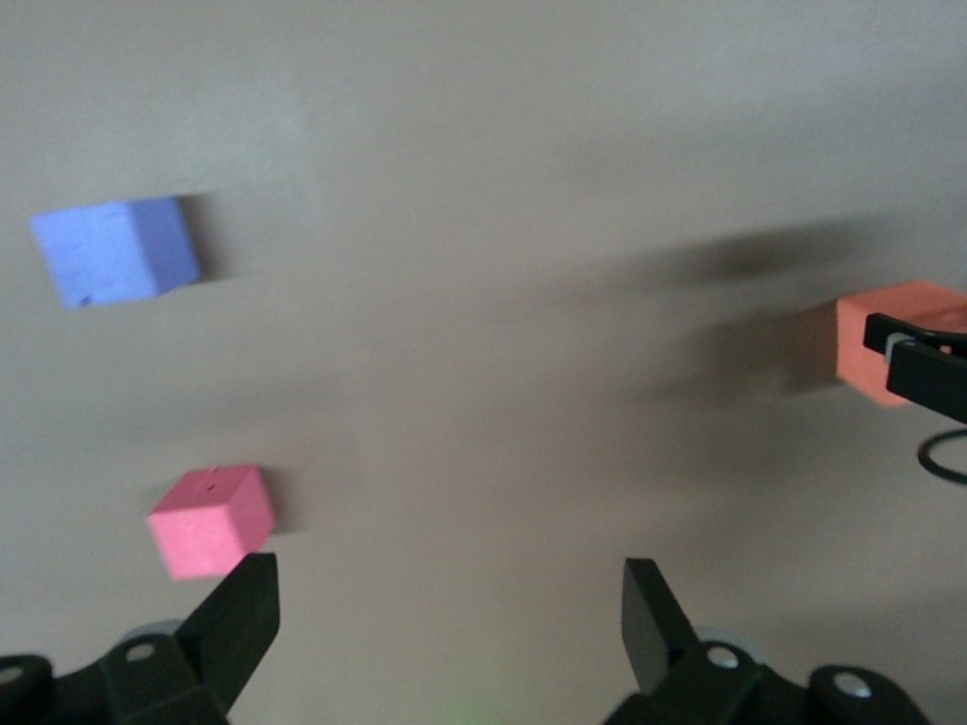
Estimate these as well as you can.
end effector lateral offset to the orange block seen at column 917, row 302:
298 mm right
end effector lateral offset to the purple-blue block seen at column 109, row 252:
222 mm left
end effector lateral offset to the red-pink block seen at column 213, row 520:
190 mm left
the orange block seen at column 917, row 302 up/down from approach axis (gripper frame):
87 mm up
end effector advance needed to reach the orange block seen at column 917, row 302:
234 mm
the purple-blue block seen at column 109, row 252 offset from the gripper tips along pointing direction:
202 mm
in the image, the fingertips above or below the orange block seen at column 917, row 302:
below
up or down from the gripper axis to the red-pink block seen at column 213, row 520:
down
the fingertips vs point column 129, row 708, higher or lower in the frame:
higher
